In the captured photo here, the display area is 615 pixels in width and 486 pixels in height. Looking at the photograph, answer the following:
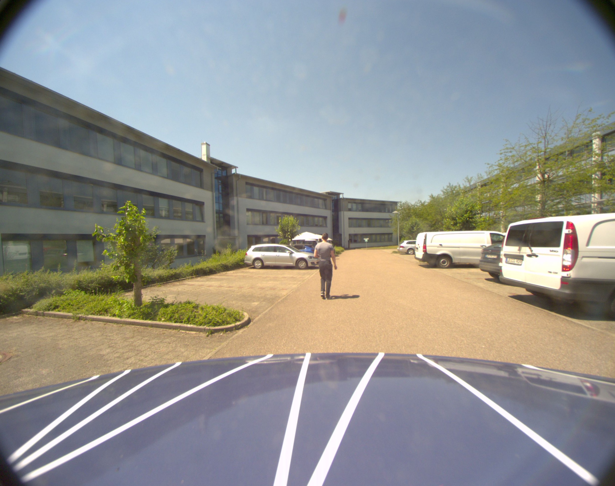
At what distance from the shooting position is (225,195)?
81.8 ft

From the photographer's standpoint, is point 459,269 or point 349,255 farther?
point 349,255

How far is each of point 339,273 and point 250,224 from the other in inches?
720

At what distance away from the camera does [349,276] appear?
10.1m

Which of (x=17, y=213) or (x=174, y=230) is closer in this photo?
(x=17, y=213)

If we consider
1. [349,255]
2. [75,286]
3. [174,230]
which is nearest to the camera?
[75,286]

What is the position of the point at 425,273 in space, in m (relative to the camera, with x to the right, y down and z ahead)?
(5.56, 1.36, 10.26)

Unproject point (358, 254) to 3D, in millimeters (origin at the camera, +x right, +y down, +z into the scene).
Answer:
(5890, 1036, 25774)

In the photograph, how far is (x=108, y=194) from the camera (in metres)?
13.5

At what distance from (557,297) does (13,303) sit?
11.0 m

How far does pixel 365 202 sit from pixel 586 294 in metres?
42.9

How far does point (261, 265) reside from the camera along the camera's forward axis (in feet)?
41.7

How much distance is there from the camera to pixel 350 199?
1696 inches

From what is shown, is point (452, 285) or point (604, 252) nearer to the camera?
point (604, 252)

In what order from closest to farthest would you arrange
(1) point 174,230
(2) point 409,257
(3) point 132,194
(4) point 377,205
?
(3) point 132,194, (1) point 174,230, (2) point 409,257, (4) point 377,205

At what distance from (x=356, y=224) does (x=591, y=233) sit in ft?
134

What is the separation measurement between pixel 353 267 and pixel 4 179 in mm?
17340

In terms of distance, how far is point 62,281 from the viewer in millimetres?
5898

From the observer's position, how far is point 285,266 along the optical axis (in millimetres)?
12430

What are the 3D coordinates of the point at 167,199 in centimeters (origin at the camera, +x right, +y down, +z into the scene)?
(-1119, -366, 1708)

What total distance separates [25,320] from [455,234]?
1485 cm

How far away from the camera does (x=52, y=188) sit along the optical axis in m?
11.1

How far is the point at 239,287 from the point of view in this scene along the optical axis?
8.17m
